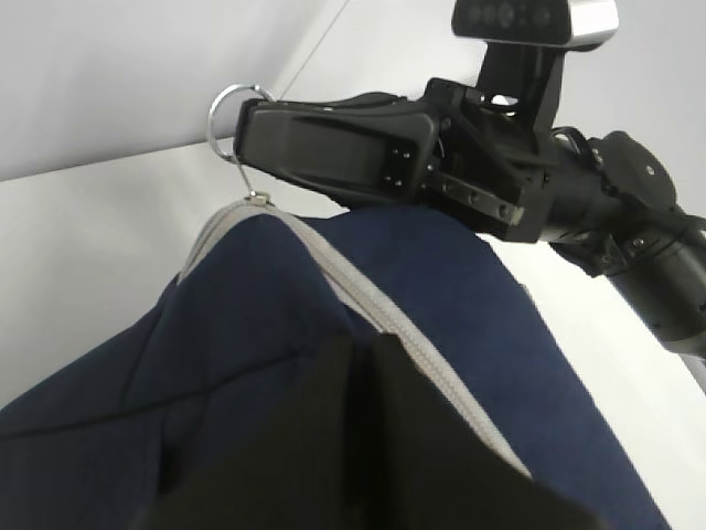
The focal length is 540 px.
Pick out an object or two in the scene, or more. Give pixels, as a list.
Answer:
- metal ring zip-pull (230,116)

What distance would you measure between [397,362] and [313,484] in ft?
0.14

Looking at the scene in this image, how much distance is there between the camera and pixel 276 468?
0.07 metres

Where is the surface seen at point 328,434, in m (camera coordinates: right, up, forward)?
(-0.004, -0.026, 0.077)

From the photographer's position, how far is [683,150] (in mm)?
649

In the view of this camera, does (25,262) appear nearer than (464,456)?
No

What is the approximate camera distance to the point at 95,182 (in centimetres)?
39.1

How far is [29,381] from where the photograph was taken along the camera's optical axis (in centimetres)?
30.7

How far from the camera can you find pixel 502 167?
0.694 ft

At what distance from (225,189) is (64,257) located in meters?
0.14

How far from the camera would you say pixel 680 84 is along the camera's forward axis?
2.082ft

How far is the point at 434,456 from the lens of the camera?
0.07m

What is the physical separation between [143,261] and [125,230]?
2.7 cm

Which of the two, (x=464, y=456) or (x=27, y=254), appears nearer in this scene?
(x=464, y=456)

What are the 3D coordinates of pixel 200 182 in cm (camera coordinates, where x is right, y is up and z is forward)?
(-12.2, 5.1, 43.4)

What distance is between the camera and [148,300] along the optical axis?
0.36 metres

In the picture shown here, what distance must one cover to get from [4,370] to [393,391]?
0.974 feet

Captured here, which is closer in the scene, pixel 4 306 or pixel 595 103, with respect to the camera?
pixel 4 306
